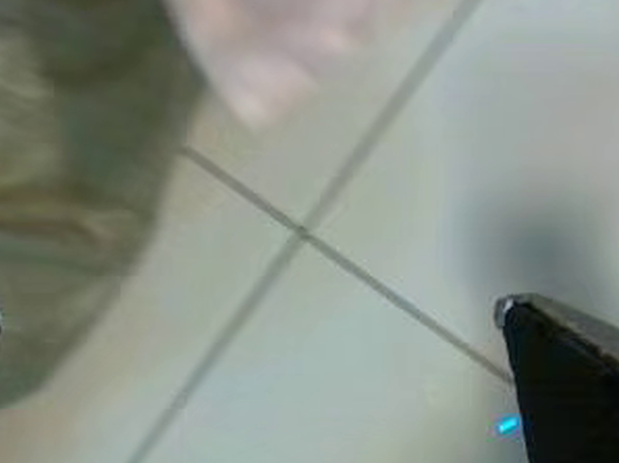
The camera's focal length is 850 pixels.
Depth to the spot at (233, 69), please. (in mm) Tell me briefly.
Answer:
About 252 mm.
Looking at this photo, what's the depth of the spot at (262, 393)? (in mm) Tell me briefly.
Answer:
Looks like 790 mm.
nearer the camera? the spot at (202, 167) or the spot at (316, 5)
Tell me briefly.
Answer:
Closer: the spot at (316, 5)
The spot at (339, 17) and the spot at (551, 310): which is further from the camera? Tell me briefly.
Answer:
The spot at (339, 17) sits farther back.
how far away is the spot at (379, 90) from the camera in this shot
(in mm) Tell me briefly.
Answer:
Around 803 mm.
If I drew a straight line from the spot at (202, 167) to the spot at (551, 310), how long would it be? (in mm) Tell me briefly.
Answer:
About 741 mm.
